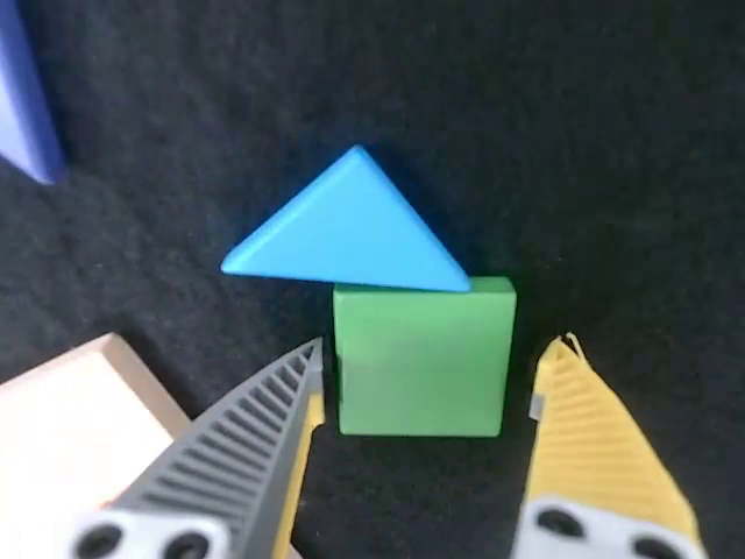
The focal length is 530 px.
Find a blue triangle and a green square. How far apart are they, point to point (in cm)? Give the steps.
Blue triangle: at (350, 230), depth ≈ 9.3 cm
Green square: at (423, 355), depth ≈ 10.5 cm
Difference across the image ≈ 2.8 cm
Depth difference = 10.5 − 9.3 = 1.2 cm
Straight-line distance = √(difference across the image² + depth difference²) = √(2.8² + 1.2²) = 3.0 cm
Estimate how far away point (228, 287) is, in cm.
10.9
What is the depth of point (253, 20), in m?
0.086
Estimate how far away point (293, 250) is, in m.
0.095
